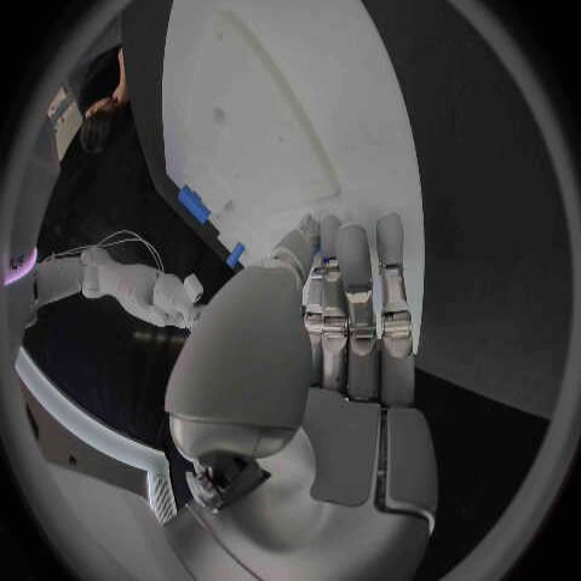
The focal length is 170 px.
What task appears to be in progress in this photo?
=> The robotic hand appears to be reaching towards or touching a large pale surface.
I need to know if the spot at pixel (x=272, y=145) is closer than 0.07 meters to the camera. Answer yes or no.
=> no
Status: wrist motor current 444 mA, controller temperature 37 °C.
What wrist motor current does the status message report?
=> The reported wrist motor current is 444 mA.
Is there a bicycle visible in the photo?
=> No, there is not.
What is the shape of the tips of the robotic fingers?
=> The tips of the robotic fingers are rounded.
